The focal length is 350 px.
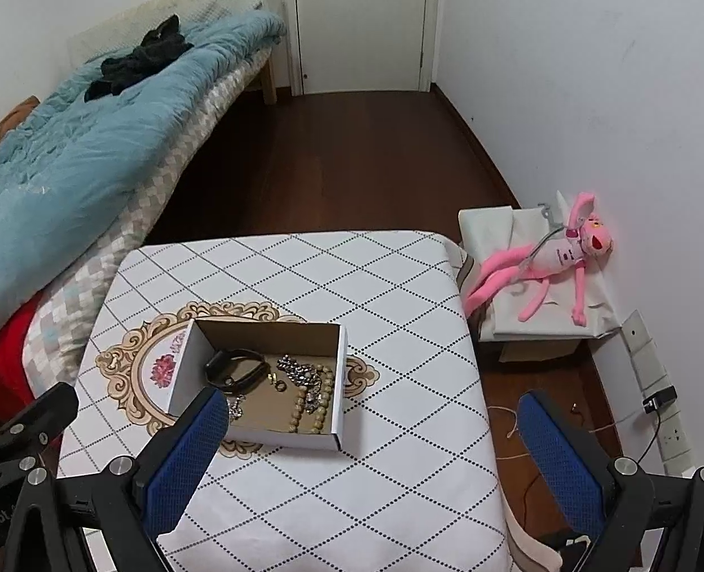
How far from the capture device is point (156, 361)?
1.360 ft

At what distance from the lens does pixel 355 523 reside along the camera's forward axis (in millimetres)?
293

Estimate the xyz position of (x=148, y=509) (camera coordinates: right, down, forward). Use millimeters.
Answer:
(-47, 50, 57)

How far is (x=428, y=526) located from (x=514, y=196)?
1.212 meters

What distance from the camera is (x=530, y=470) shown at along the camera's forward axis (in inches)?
26.35

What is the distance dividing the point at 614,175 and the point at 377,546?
0.862 m

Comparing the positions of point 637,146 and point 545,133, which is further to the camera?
point 545,133

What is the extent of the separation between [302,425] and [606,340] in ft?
2.545

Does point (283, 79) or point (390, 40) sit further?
point (283, 79)

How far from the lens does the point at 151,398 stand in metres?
0.381

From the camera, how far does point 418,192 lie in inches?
53.34

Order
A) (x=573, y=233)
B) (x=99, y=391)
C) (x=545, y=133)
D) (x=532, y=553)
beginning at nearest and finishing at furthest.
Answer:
(x=532, y=553)
(x=99, y=391)
(x=573, y=233)
(x=545, y=133)

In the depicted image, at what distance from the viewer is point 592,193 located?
71.9cm

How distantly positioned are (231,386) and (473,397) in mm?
280

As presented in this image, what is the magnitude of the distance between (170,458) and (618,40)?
97.0 centimetres

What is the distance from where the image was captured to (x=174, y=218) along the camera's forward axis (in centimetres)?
130.1

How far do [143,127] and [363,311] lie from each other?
0.673 metres

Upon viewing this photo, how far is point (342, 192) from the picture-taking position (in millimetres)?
1357

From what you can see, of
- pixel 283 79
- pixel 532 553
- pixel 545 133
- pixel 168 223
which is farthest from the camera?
pixel 283 79

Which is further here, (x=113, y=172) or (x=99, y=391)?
(x=113, y=172)

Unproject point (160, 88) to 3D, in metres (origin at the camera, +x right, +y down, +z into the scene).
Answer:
(-0.580, -0.588, 0.801)

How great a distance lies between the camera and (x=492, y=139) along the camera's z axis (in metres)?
1.318

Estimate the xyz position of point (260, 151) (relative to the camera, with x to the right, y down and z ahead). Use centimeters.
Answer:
(-45.8, -66.7, 160.3)
